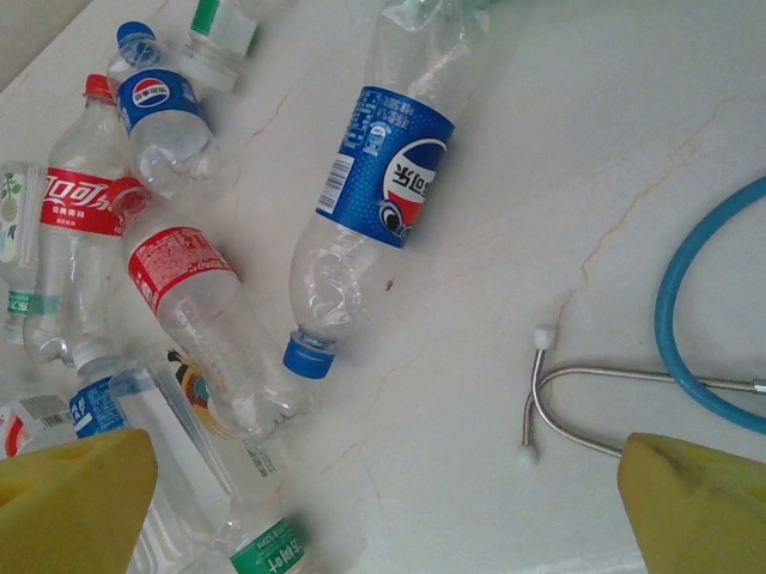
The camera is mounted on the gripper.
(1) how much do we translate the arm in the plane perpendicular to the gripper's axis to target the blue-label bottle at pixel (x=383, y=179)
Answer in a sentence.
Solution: Slide 0.2 centimetres left and 1.0 centimetres up.
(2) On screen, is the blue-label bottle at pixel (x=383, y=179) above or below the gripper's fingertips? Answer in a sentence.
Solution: In the camera image, the blue-label bottle at pixel (x=383, y=179) is above the gripper's fingertips.
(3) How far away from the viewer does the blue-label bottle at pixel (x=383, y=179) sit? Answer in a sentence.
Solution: It's roughly 25.3 centimetres from the lens.
